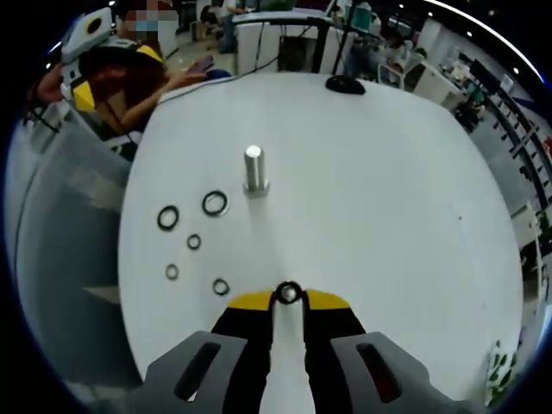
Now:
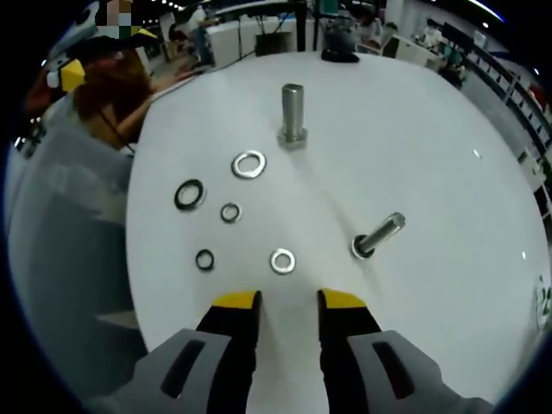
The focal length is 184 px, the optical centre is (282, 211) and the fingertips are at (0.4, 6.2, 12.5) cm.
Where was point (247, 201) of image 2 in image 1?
[208, 236]
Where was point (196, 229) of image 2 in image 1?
[169, 247]
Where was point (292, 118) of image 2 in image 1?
[255, 175]
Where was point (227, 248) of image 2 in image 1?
[188, 268]
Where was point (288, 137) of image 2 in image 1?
[251, 187]
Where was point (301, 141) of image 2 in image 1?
[263, 192]
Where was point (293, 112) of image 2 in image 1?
[255, 172]
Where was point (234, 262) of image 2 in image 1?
[191, 280]
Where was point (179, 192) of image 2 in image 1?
[162, 214]
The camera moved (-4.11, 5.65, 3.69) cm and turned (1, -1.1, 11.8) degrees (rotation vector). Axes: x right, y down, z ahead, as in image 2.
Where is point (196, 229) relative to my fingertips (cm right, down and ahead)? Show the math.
Match in image 1: (169, 247)
Lens distortion: too large to triangulate
Estimated depth ~ 14.9 cm
Right of the camera ~ -7.6 cm
Down from the camera ~ 1.6 cm
From the fingertips = (right, down, depth) - fingertips = (-7.6, 1.6, 14.9) - (0.4, 6.2, 12.5) = (-8.0, -4.6, 2.4) cm
Is that point where the fingertips would close? no
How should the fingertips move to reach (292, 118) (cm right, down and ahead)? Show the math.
Match in image 1: (255, 175)
Lens distortion: too large to triangulate
Estimated depth ~ 15.4 cm
Right of the camera ~ 1.0 cm
Down from the camera ~ -8.5 cm
From the fingertips = (right, down, depth) - fingertips = (1.0, -8.5, 15.4) - (0.4, 6.2, 12.5) = (0.6, -14.7, 2.9) cm
Is that point where the fingertips would close? no
